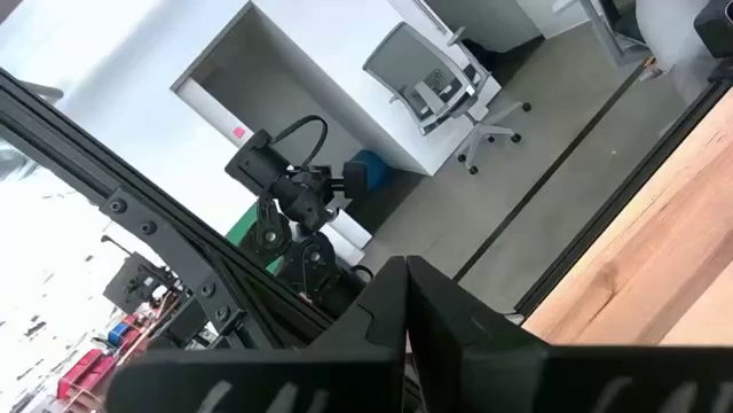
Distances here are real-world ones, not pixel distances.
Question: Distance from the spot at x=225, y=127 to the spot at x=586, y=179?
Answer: ~237.7 centimeters.

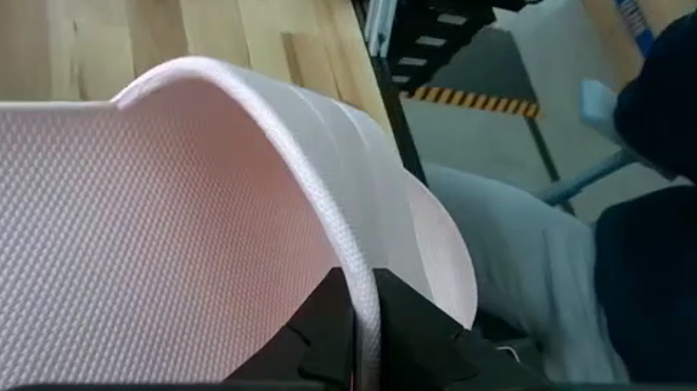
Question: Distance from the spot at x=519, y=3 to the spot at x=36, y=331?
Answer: ~68.5 centimeters.

